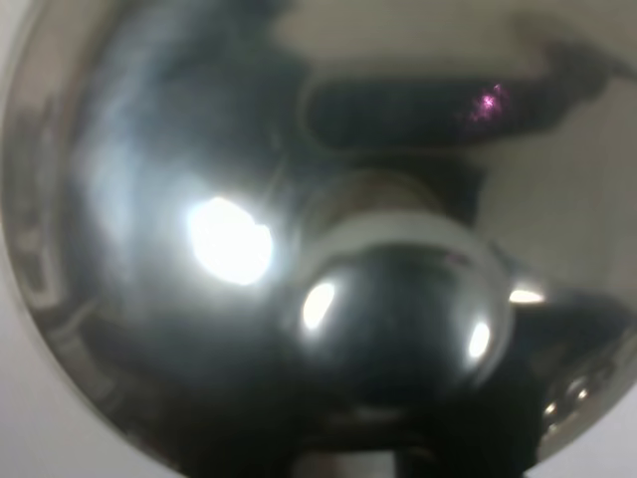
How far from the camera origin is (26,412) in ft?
0.599

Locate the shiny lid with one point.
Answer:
[200,229]
